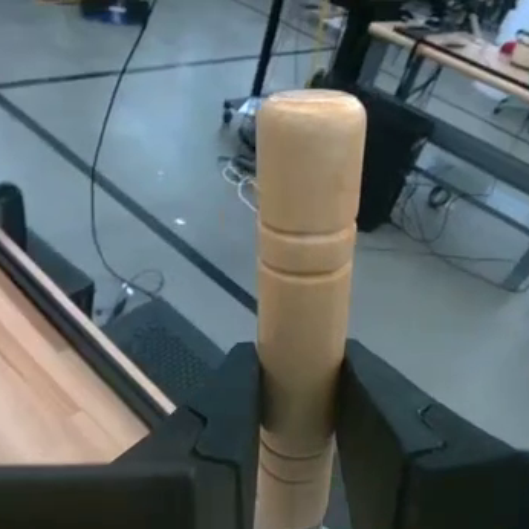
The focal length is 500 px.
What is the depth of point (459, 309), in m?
2.272
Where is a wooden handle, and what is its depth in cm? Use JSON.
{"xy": [308, 120], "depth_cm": 7.0}
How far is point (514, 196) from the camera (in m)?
2.788
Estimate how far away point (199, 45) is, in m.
4.253
